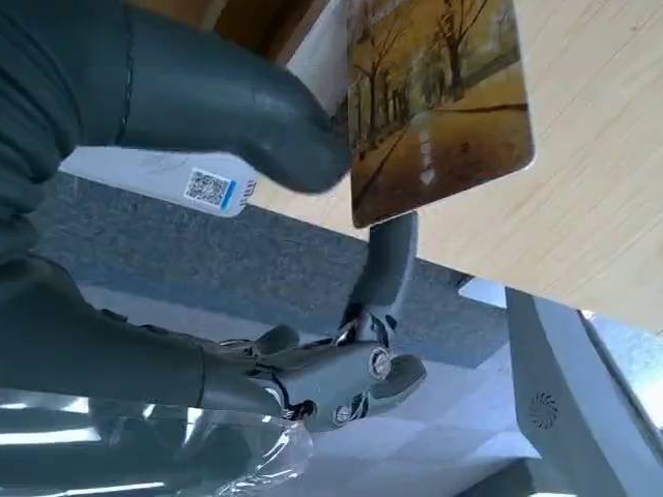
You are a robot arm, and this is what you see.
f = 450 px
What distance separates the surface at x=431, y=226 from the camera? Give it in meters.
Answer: Estimated at 0.34 meters.
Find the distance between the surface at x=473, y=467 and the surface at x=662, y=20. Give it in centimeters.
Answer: About 305 centimeters.
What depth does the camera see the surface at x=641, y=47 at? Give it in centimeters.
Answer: Looks like 26 centimeters.
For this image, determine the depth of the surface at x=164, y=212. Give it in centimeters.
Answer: Its depth is about 129 centimeters.
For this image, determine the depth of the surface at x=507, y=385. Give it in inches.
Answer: Its depth is about 83 inches.
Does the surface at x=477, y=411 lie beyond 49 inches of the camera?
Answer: Yes.
